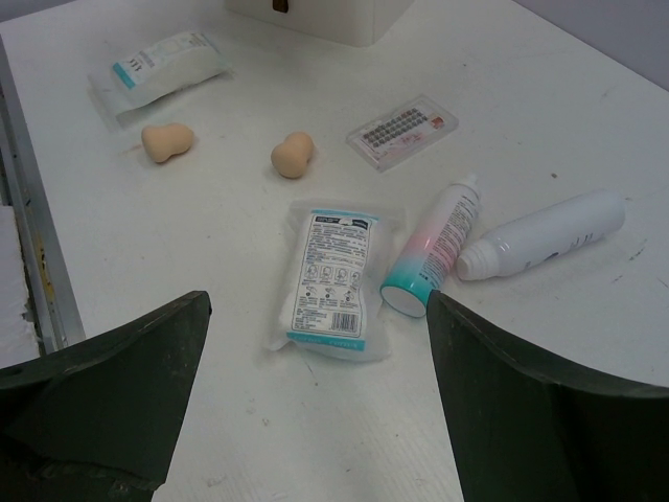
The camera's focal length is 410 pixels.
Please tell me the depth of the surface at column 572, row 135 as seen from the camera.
18.3 inches
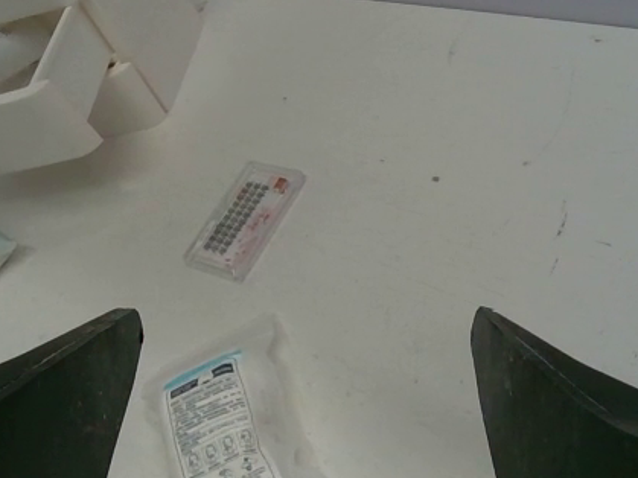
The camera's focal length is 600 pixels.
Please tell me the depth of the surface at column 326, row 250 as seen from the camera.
19.5 inches
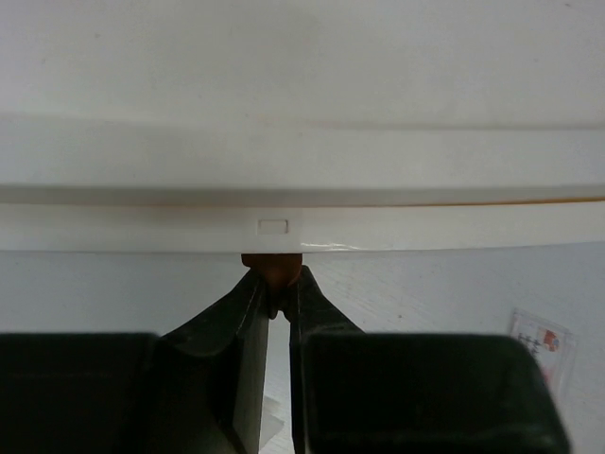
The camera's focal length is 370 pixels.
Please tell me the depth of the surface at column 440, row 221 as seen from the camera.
4.0 inches
